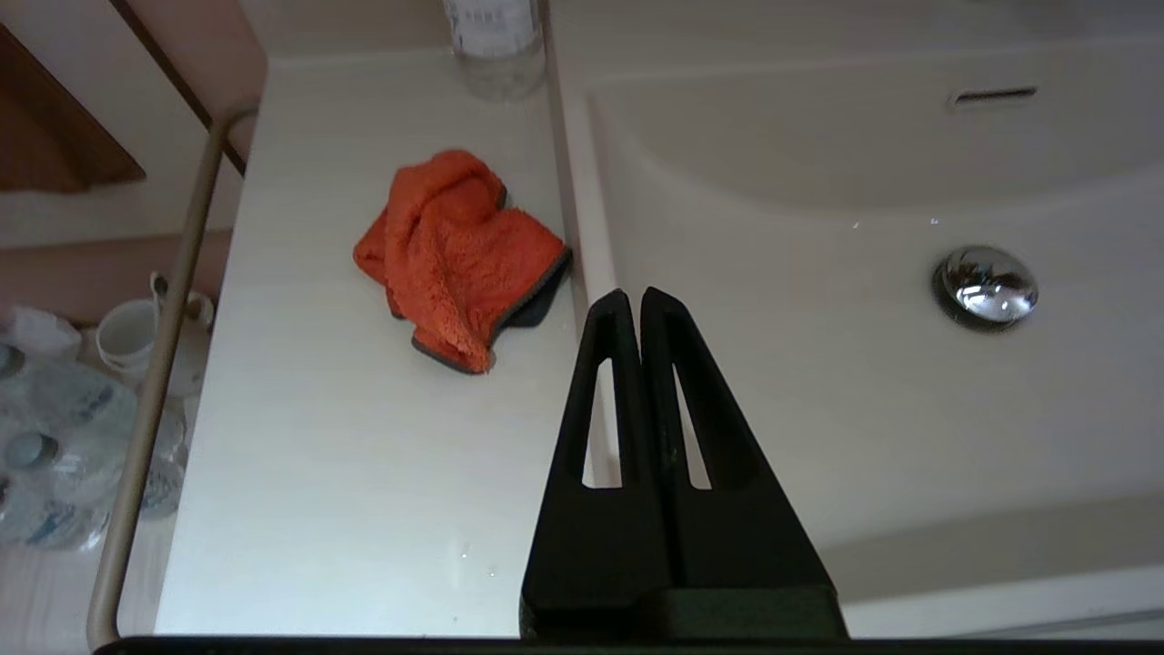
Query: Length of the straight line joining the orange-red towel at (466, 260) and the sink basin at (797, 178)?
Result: 10.6 inches.
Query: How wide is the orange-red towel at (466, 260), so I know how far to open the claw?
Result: 4.0 inches.
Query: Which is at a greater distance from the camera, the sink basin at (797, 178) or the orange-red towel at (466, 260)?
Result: The sink basin.
